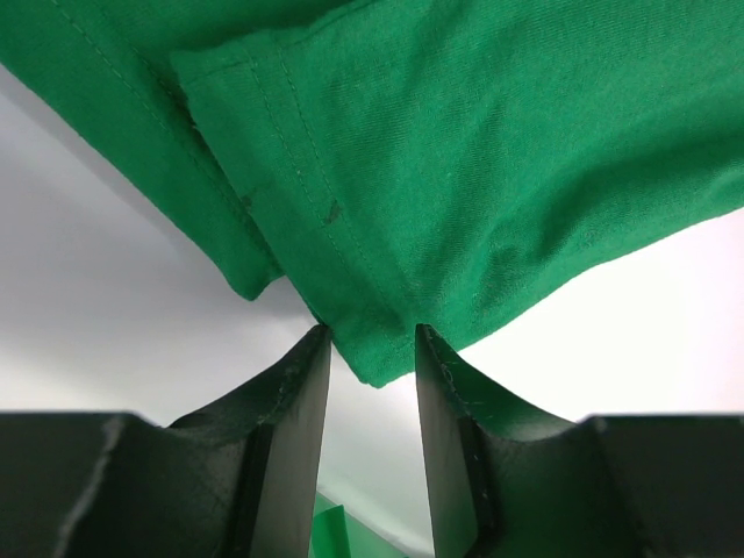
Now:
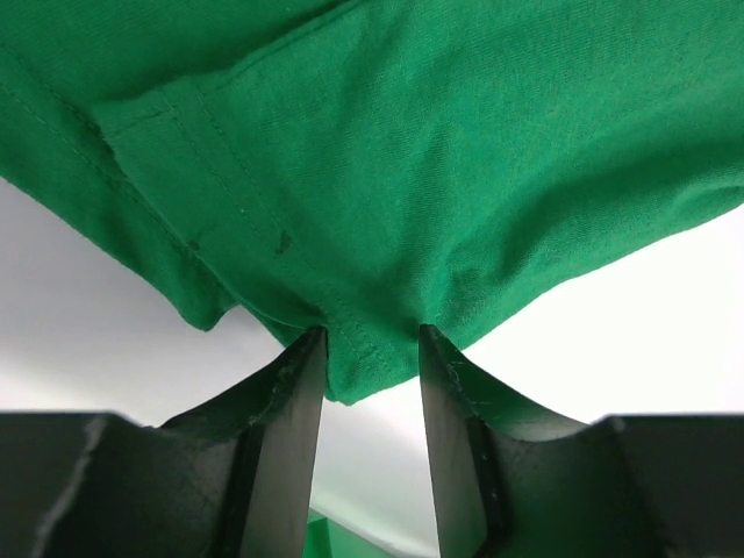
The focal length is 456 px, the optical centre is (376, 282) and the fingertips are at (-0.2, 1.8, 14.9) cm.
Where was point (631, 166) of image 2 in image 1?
[671, 150]
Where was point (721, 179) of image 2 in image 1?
out of view
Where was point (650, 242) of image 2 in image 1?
[684, 226]
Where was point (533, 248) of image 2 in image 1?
[572, 228]
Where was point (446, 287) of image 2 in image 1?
[485, 266]
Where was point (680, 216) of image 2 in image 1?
[715, 201]
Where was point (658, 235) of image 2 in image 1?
[693, 219]
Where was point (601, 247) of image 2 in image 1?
[638, 229]
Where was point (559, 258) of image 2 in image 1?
[597, 239]
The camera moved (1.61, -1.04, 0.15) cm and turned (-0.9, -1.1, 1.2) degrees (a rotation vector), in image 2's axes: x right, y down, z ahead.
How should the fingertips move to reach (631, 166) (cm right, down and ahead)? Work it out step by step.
In image 1: (671, 150)
Lens distortion: small
With the camera's turn undone = (671, 150) rotated by (0.9, 1.1, -1.2) degrees = (682, 134)
Shift in x = 682 - 631 = 51 px
Pixels from centre = 682 - 376 = 306 px
Depth = (focal length × move right - pixels from centre × move ahead) / shift = (456 × 1.61 - 306 × 0.15) / 51 = (734.16 - 45.9) / 51 = 688.26 / 51 = 13.5 cm
Right of the camera ≈ 7.7 cm
Down from the camera ≈ -3.5 cm
From the fingertips = (right, down, depth) - fingertips = (7.7, -3.5, 13.5) - (-0.2, 1.8, 14.9) = (7.9, -5.3, -1.4) cm
Is that point where the fingertips would close? no
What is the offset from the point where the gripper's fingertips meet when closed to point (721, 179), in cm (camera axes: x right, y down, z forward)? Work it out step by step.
In image 1: out of view, so can't triangulate
Estimated depth ≈ 13.5 cm
Right of the camera ≈ 10.4 cm
Down from the camera ≈ -3.1 cm
From the fingertips = (right, down, depth) - fingertips = (10.4, -3.1, 13.5) - (-0.2, 1.8, 14.9) = (10.6, -4.9, -1.4) cm
Is that point where the fingertips would close? no
